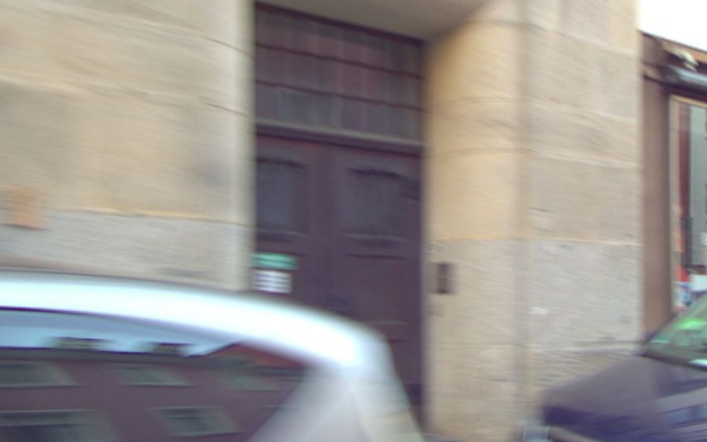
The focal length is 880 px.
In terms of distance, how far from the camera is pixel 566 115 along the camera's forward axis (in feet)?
24.7

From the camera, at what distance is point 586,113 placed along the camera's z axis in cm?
765

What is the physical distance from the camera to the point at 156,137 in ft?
17.7

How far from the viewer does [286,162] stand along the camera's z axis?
6.96 metres

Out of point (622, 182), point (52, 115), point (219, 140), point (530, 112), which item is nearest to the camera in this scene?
point (52, 115)

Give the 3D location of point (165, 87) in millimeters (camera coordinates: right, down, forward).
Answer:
(-1123, -763, 5462)

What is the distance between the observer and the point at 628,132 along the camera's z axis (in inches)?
314

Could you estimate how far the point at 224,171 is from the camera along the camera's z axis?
5.69m

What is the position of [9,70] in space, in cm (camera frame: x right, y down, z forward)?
(-186, -77, 497)

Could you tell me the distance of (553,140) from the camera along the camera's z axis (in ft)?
24.3

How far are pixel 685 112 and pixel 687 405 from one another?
23.4 ft

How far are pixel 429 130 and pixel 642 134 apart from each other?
2061 millimetres

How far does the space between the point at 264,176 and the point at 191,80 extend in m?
1.34

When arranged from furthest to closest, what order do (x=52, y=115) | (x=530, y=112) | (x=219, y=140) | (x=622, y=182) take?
(x=622, y=182), (x=530, y=112), (x=219, y=140), (x=52, y=115)

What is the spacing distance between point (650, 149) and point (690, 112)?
6.30 ft

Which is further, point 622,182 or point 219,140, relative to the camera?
point 622,182

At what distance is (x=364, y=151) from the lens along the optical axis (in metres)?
7.33

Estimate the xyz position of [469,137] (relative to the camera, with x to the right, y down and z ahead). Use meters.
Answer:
(0.96, -0.65, 7.29)

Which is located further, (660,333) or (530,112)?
(530,112)

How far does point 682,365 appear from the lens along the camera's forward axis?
15.1 feet

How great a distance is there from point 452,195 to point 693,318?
263cm

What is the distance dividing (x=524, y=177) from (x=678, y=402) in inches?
134

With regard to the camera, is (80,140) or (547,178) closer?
(80,140)
